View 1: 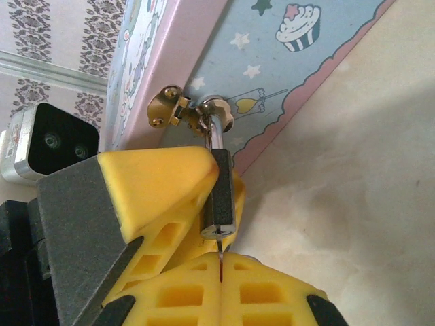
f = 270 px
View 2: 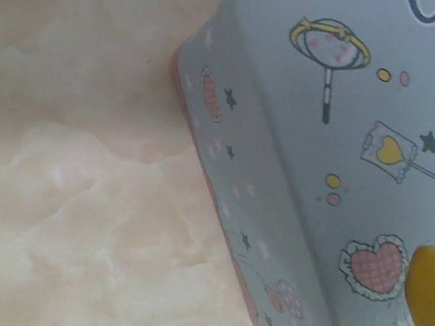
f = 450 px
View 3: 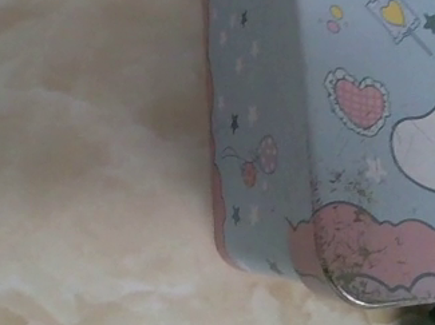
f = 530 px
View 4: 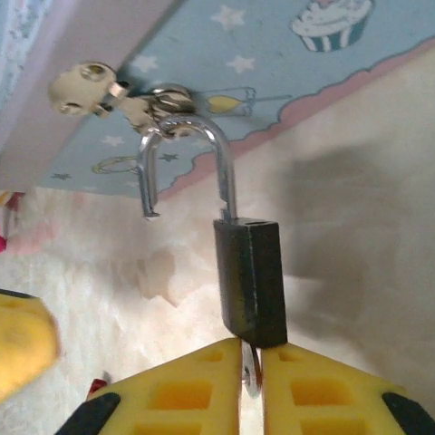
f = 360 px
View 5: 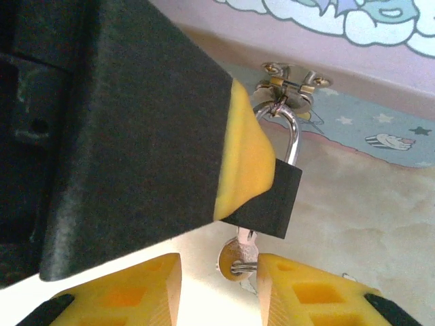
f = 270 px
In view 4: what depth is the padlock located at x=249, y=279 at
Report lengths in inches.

3.3 inches

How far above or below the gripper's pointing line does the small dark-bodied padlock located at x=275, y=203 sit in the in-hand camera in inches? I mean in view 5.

0.7 inches up

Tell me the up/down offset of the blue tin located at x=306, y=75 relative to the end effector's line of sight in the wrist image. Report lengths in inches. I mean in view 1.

2.3 inches up

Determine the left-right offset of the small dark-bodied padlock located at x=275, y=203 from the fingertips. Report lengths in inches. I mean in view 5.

0.8 inches to the right

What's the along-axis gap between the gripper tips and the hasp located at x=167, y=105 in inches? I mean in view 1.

1.7 inches

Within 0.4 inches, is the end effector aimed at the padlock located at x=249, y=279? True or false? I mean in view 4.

False

